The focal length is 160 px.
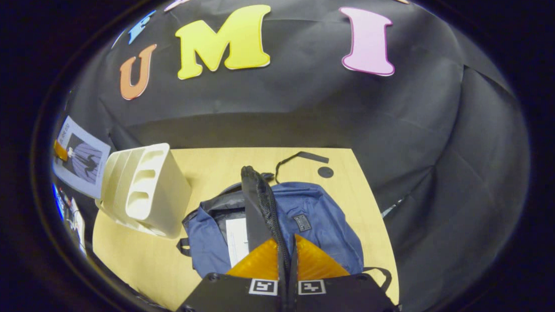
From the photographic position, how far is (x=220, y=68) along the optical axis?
0.454 meters

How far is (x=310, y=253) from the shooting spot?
97mm

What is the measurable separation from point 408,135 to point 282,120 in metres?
0.482

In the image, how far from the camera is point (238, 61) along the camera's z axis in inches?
17.05

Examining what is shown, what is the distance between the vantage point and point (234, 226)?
34.7 centimetres

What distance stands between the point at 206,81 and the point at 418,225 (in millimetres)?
1155

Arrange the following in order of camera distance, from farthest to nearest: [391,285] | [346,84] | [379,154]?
[379,154] → [346,84] → [391,285]

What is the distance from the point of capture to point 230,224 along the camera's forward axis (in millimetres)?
351

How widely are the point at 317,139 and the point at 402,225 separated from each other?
2.381ft

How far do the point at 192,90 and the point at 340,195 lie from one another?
2.138 ft

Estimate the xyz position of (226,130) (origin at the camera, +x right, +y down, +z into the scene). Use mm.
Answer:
(-193, -115, 608)

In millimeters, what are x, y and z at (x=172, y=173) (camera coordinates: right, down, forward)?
(-293, 43, 391)

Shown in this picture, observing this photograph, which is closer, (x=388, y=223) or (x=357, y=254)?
(x=357, y=254)

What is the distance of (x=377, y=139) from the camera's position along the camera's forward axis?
21.45 inches

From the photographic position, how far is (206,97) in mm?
520

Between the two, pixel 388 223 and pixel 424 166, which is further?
pixel 388 223

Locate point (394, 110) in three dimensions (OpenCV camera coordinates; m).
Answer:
(0.394, -0.200, 0.448)

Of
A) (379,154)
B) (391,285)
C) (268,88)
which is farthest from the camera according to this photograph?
(379,154)

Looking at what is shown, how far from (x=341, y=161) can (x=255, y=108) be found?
373mm

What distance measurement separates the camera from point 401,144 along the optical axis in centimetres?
51.2

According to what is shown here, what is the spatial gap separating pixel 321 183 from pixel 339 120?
25.3 cm

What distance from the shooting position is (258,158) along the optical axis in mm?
618

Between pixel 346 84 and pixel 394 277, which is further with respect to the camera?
pixel 346 84
